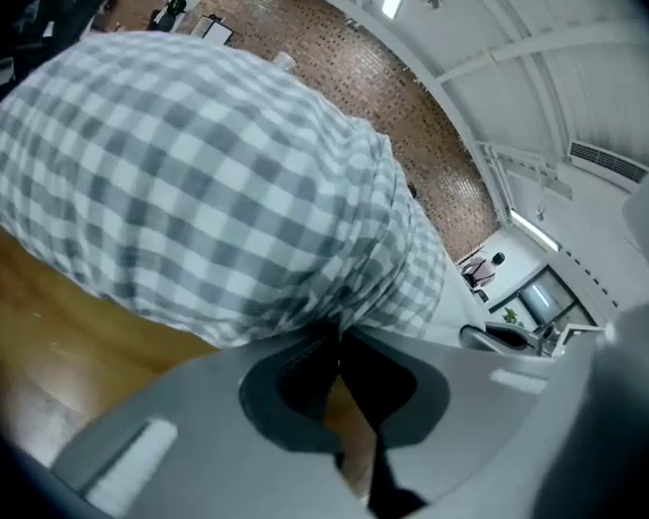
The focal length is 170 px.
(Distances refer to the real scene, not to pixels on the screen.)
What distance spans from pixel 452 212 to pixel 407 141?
2051mm

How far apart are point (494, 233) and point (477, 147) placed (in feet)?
9.10

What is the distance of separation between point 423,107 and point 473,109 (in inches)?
38.06

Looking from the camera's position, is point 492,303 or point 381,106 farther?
point 492,303

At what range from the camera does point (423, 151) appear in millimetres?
2567

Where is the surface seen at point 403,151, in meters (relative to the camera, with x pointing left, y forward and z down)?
(-1.416, 2.611, -1.961)

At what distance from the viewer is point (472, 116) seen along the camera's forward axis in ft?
6.20

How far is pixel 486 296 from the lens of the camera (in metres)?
3.15

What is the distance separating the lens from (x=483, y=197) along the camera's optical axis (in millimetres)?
3033

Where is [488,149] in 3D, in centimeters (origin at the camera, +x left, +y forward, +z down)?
(-316.0, 210.8, -210.2)

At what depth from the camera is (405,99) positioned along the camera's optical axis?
2.02 metres

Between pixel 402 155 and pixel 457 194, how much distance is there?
66.43 inches

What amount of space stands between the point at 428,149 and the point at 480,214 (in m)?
2.39

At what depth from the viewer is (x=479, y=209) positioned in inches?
127.97

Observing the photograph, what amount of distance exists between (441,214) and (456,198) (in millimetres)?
504

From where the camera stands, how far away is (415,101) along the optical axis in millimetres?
2012

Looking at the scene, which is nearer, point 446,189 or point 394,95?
point 394,95

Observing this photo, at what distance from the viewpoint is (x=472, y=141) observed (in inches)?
88.21

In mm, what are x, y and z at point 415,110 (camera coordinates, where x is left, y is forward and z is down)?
(-1532, 2113, -2550)

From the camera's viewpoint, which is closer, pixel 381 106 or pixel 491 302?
pixel 381 106

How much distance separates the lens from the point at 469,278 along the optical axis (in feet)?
8.52
